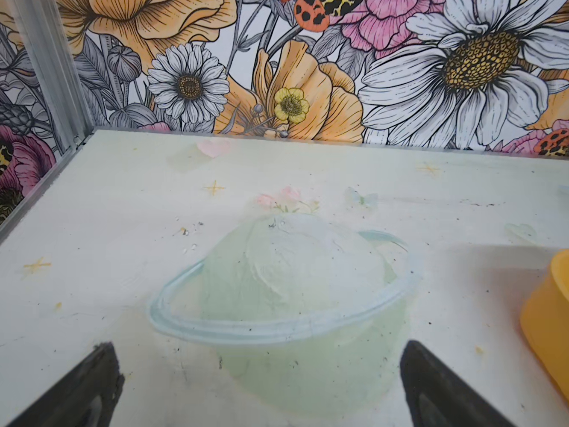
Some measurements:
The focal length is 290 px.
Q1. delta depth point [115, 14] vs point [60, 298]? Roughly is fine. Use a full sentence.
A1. The depth offset of point [115, 14] relative to point [60, 298] is 14cm.

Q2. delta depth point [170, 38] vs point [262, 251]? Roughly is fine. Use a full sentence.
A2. The depth offset of point [170, 38] relative to point [262, 251] is 10cm.

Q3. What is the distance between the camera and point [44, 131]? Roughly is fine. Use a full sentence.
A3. Relative to the camera, point [44, 131] sits at a depth of 40cm.

